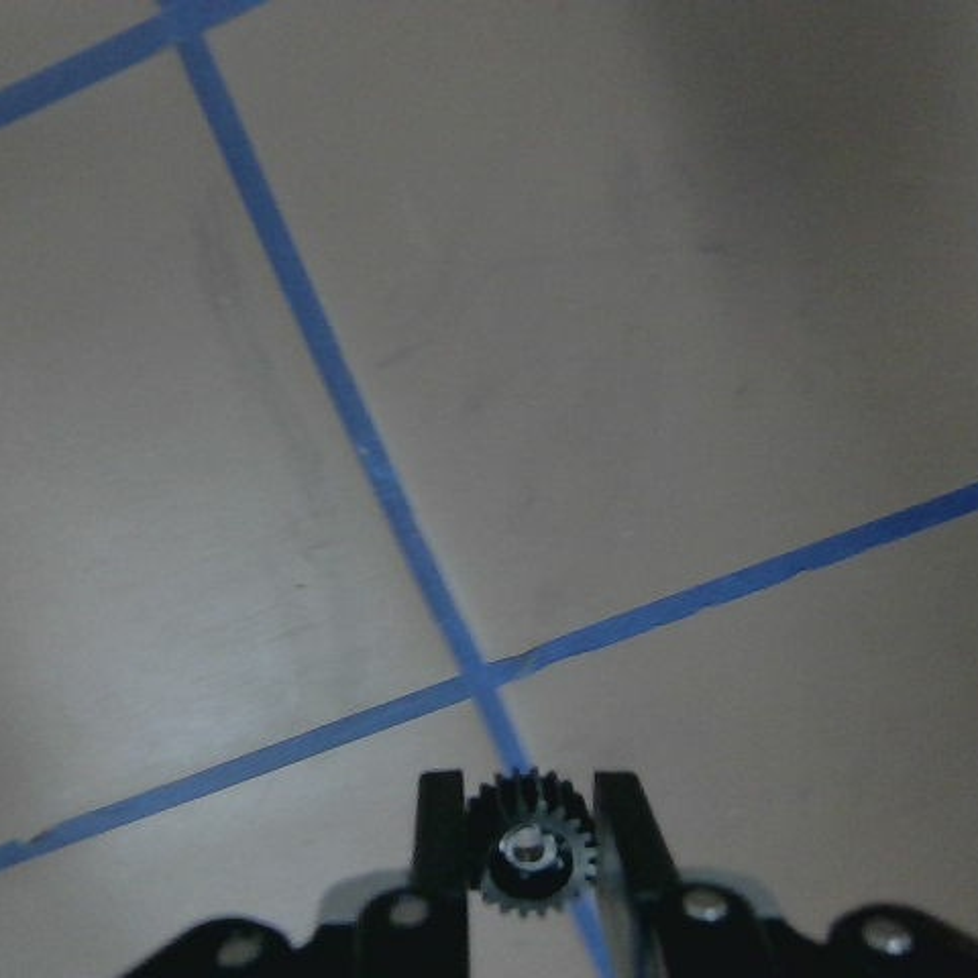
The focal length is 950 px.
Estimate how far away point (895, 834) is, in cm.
36.6
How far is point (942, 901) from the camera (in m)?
0.374
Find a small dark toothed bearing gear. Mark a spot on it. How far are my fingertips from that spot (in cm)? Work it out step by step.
Where the fingertips would meet: at (528, 830), depth ≈ 16.0 cm
Small dark toothed bearing gear: at (532, 860), depth ≈ 14.5 cm
Ahead = object depth − fingertip depth = 14.5 − 16.0 = -1.5 cm
Right of the fingertips ≈ 0.0 cm
Down from the fingertips ≈ -0.1 cm
Distance = √(ahead² + right² + down²) = √((-1.5)² + 0.0² + (-0.1)²) = 1.5 cm
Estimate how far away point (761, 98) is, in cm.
29.8
